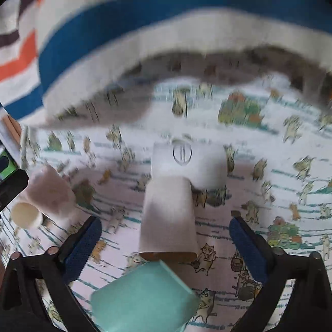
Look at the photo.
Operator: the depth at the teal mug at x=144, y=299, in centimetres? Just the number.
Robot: 9.6
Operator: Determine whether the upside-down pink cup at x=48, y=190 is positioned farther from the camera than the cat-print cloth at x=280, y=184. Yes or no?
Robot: no
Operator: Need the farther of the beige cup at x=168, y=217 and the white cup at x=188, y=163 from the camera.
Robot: white cup
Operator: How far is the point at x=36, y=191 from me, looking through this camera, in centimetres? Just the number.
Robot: 19.8
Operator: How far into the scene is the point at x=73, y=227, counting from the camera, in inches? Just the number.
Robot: 9.4
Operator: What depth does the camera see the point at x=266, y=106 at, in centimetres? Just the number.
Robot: 19.6
